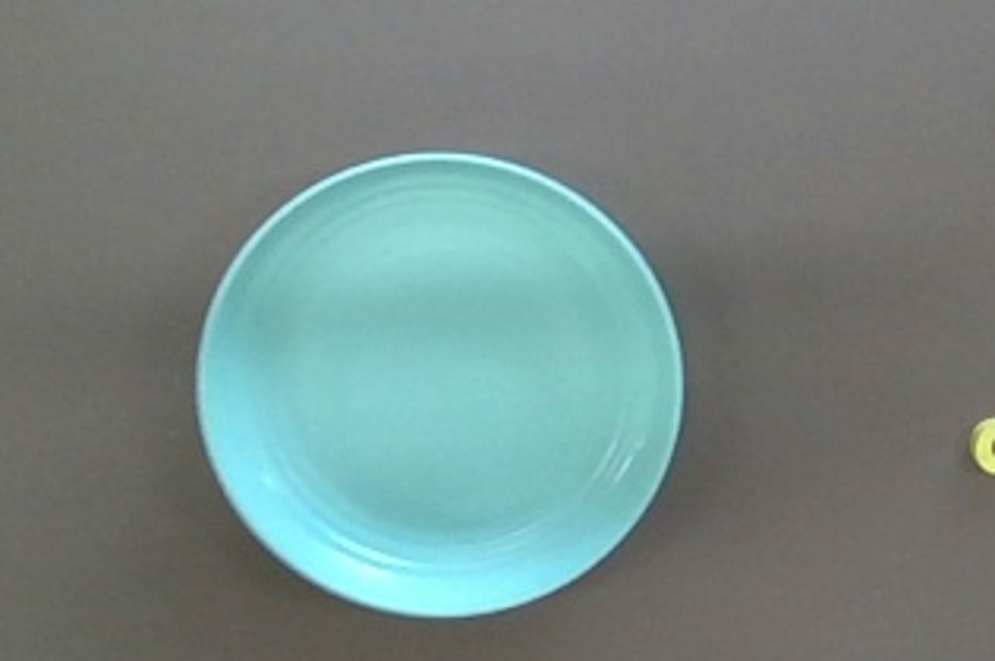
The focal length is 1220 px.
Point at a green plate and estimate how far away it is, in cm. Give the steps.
Position in the image: (439, 382)
Edges: (196, 387), (684, 387)
Apparent size = 684 - 196 = 488 px
Real size: about 19.9 cm
Depth = focal length * real size / apparent size = 1220 * 19.9 / 488 = 49.8 cm
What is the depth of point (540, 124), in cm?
50.5
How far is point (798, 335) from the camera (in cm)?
53.1
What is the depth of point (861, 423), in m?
0.541
